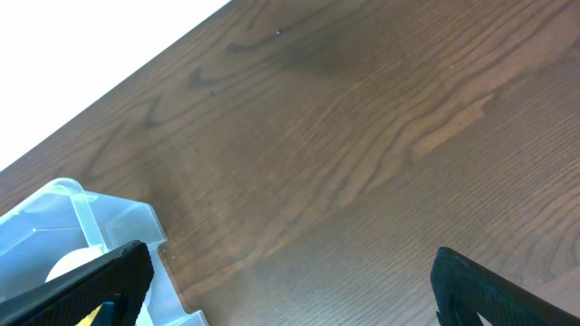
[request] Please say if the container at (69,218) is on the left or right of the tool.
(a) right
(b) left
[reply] (b) left
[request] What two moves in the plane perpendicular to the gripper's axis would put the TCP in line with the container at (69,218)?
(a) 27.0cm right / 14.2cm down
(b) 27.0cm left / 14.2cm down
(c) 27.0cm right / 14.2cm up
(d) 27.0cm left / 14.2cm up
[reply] (b) 27.0cm left / 14.2cm down
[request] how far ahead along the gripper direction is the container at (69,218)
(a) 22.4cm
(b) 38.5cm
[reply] (a) 22.4cm
